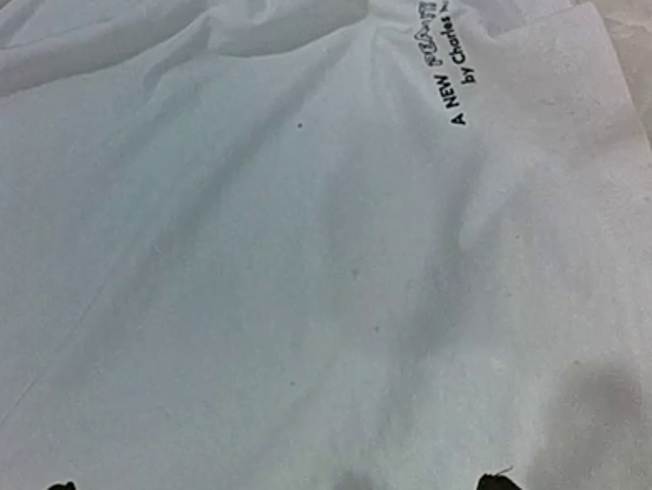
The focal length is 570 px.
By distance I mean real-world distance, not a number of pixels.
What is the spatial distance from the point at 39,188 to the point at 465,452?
0.804ft

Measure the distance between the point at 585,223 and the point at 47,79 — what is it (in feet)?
0.947

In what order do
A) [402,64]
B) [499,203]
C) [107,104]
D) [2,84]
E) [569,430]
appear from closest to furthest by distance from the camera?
1. [569,430]
2. [499,203]
3. [402,64]
4. [107,104]
5. [2,84]

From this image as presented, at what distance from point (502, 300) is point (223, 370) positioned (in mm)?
118

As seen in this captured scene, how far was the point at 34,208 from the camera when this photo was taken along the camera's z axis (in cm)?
27.5

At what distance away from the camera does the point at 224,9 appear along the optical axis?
271mm

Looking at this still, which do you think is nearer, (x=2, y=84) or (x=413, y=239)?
(x=413, y=239)

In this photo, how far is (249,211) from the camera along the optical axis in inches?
9.73

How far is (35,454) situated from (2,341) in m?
0.062

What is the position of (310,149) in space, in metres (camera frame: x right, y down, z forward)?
(-0.007, -0.041, 0.247)

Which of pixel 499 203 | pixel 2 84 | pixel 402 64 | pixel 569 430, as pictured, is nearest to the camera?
pixel 569 430

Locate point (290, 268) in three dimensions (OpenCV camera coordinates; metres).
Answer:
(-0.015, 0.010, 0.238)

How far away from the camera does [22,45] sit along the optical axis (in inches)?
11.79

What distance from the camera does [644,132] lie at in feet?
0.695

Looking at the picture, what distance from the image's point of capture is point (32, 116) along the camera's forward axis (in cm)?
28.8

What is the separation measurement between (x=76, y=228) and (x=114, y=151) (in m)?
0.044

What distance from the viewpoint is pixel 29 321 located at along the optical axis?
10.36 inches

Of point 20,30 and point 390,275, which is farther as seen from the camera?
point 20,30

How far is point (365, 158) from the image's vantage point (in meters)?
0.240

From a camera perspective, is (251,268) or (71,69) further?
(71,69)

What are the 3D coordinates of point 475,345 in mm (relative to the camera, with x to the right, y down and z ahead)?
(59, 39, 216)

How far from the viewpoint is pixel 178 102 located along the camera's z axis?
0.267m

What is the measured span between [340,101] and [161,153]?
0.089 m
